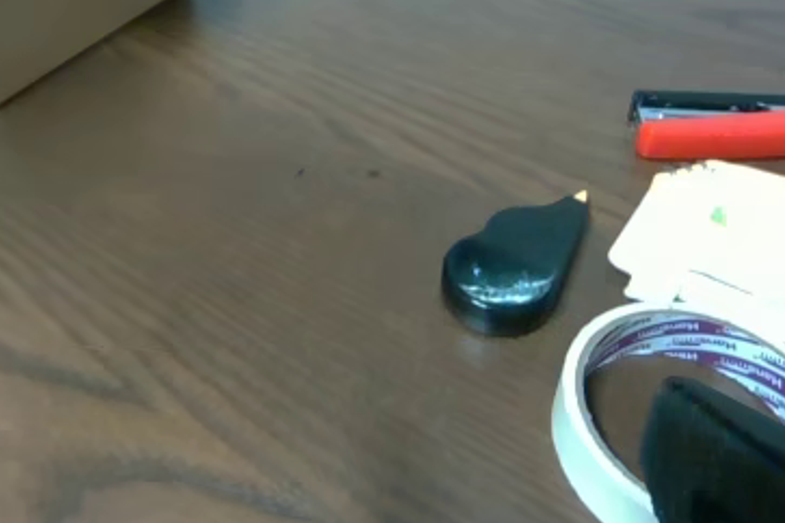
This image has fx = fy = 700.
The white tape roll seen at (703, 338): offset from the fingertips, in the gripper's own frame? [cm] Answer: 14.8 to the right / 9.2 down / 14.1 forward
